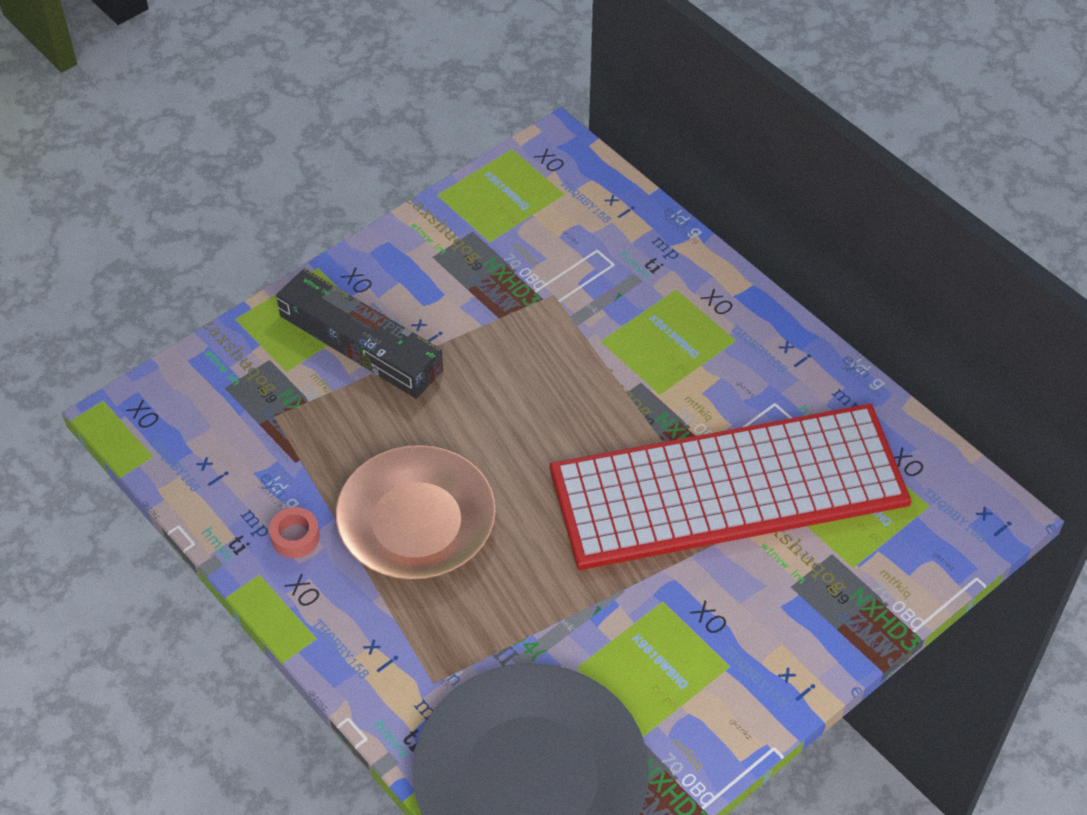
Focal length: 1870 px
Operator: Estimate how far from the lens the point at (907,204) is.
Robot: Approximately 6.5 ft.
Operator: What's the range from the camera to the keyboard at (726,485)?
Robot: Approximately 6.4 ft.
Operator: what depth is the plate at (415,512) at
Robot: Approximately 6.4 ft.
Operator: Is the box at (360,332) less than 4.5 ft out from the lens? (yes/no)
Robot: No.
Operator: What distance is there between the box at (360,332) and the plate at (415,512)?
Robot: Approximately 0.7 ft.
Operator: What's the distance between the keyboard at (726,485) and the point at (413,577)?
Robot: Approximately 1.1 ft.
